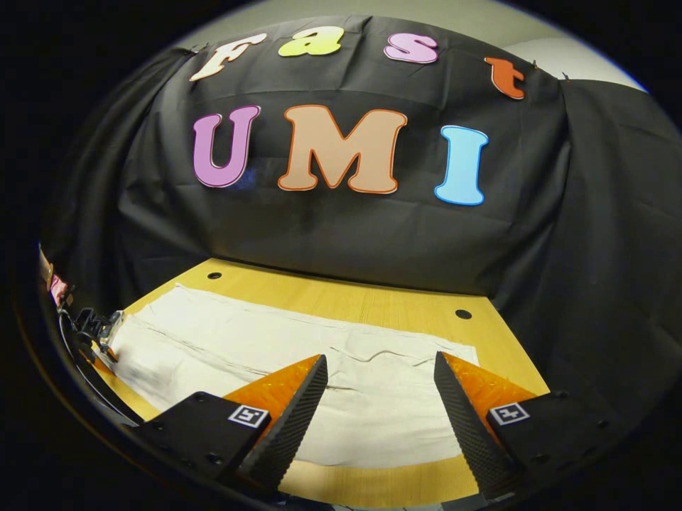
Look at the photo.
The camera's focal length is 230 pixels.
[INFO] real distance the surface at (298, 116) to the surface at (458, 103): 516 mm
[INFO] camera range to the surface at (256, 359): 384 mm
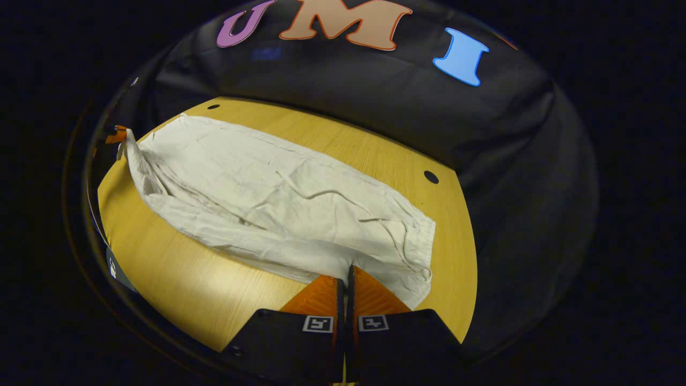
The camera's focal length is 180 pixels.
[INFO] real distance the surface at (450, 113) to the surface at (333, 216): 485 mm
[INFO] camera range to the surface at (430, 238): 290 mm
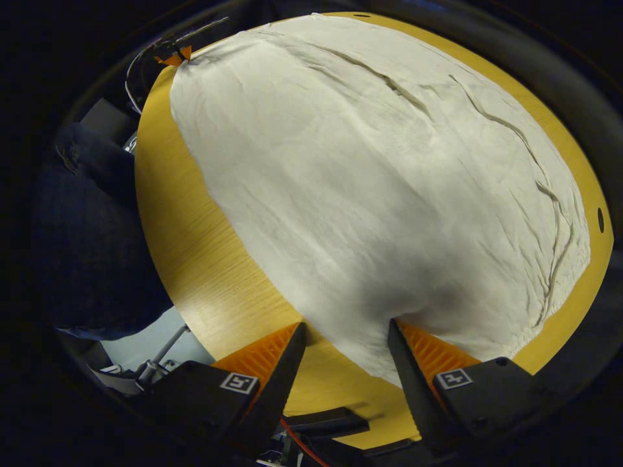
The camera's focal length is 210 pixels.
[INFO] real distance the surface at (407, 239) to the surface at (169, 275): 202 mm
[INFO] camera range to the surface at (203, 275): 149 mm
